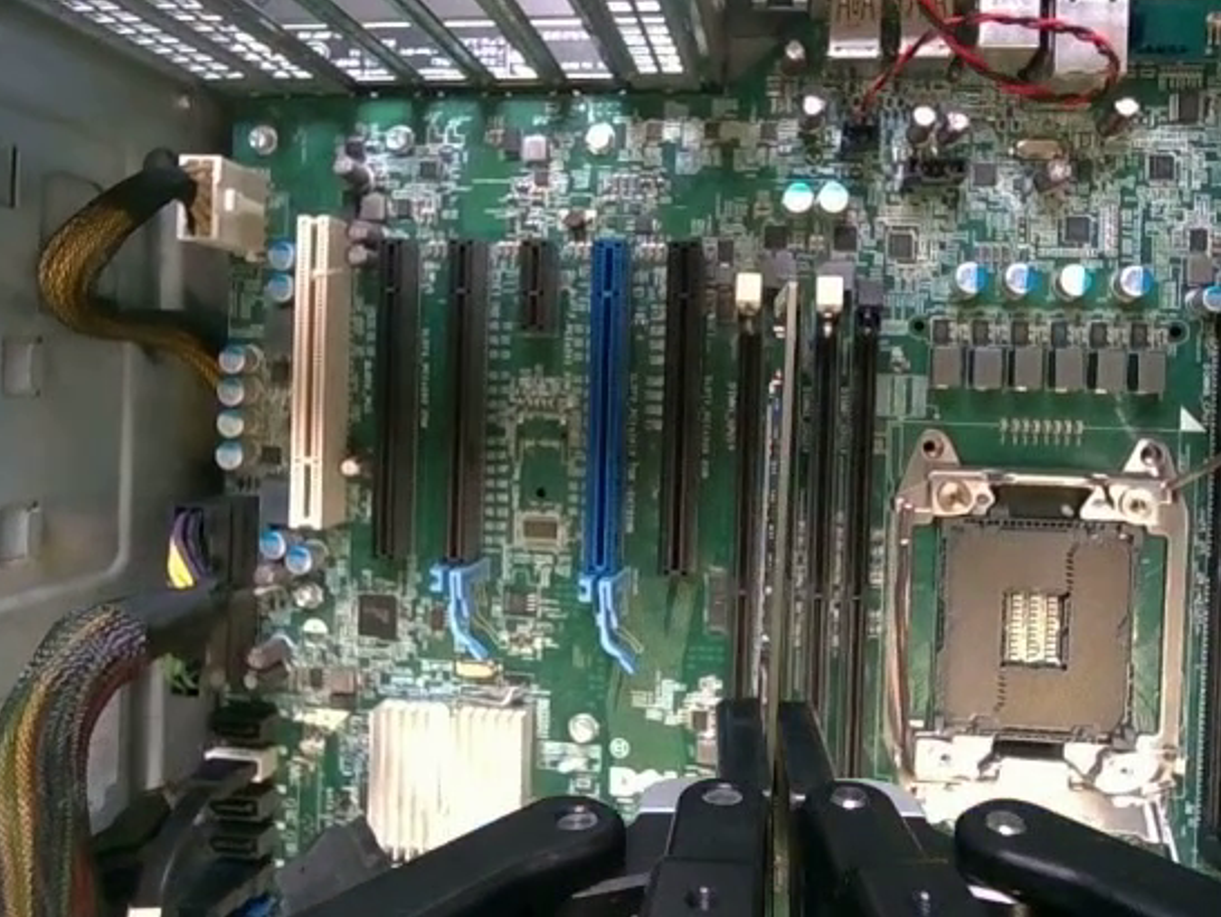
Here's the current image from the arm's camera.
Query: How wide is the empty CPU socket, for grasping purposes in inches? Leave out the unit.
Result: 1.9
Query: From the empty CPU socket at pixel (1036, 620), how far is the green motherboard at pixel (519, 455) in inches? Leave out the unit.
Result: 5.8
